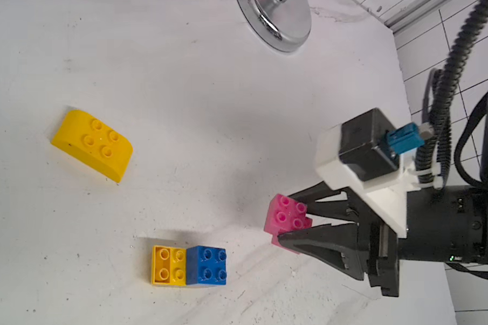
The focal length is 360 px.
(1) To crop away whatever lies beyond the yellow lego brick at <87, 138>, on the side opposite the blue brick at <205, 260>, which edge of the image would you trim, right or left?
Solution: Left.
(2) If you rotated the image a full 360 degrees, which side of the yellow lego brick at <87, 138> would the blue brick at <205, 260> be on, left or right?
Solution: Right.
